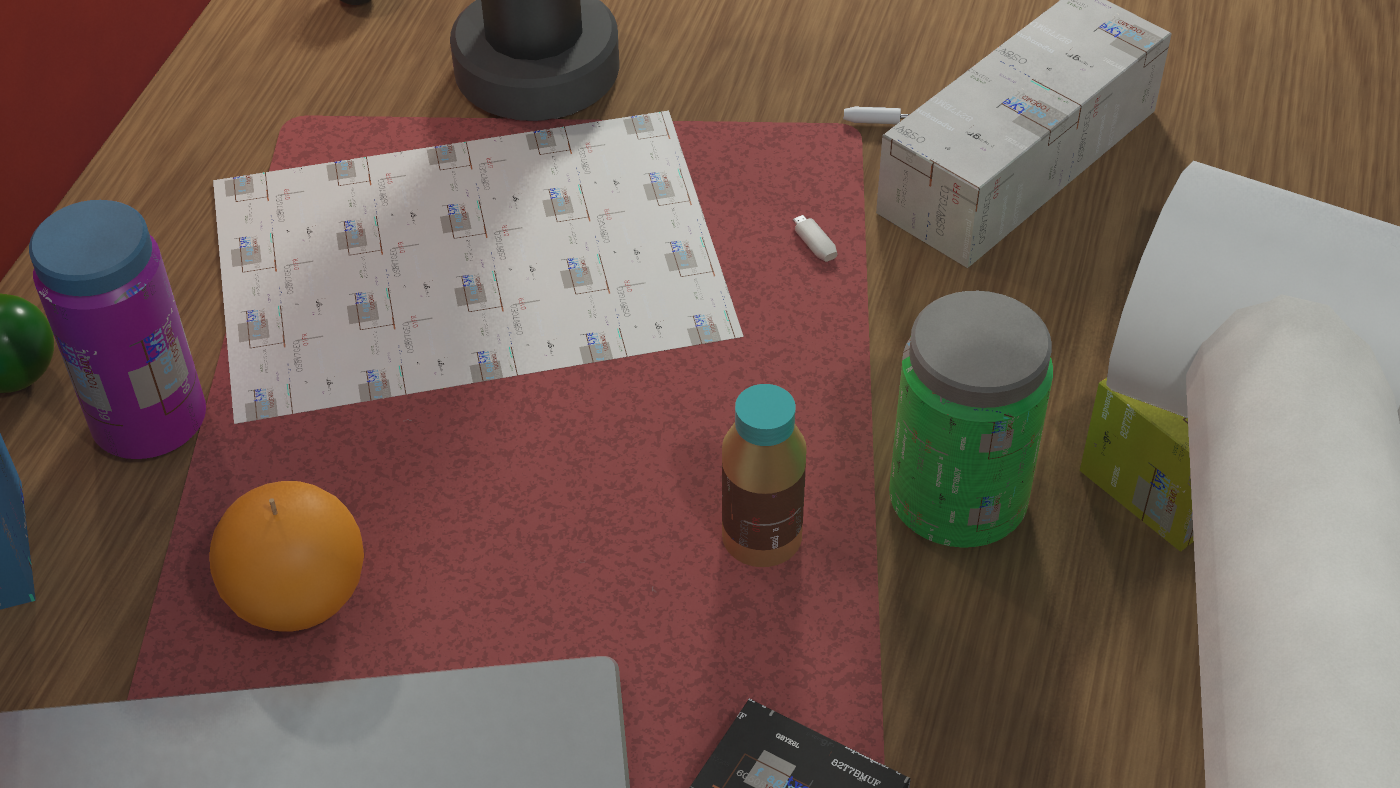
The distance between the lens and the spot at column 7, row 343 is 42.3 inches.
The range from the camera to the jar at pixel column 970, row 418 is 37.4 inches.
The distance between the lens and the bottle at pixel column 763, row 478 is 38.1 inches.
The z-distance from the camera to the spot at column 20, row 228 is 58.3 inches.
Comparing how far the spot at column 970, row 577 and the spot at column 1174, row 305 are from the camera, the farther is the spot at column 970, row 577.
